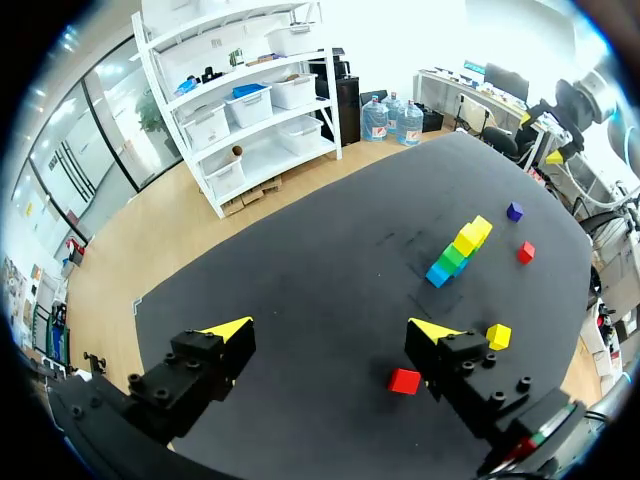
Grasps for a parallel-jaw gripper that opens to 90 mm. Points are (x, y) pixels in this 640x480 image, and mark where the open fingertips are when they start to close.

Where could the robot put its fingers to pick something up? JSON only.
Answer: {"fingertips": [[450, 235], [475, 260]]}

